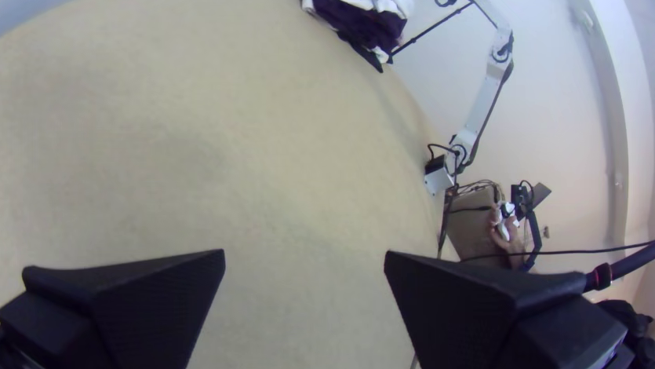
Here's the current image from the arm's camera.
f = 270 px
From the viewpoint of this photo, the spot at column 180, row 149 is 24 cm away.
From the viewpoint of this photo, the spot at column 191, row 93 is 27 cm away.
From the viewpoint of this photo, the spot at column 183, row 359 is 6 cm away.
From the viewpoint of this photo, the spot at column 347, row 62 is 57 cm away.
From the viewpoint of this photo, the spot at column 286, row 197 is 32 cm away.
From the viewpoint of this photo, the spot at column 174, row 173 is 23 cm away.
